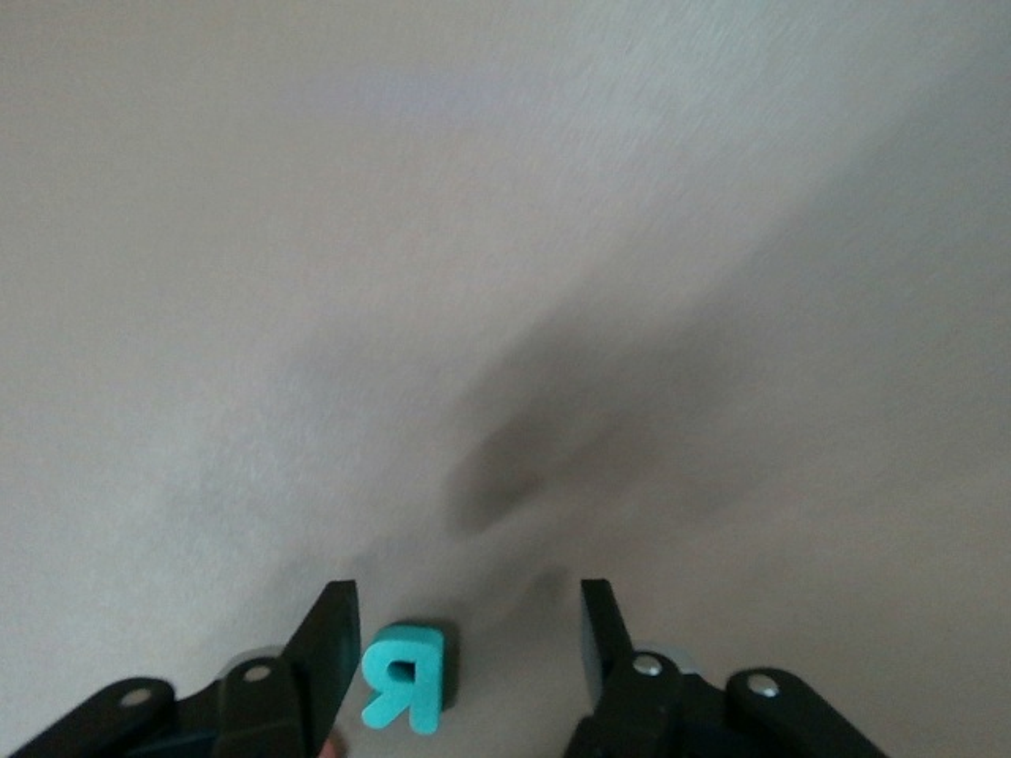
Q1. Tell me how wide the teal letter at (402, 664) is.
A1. 0.025 meters.

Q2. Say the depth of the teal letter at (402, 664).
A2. 0.201 meters.

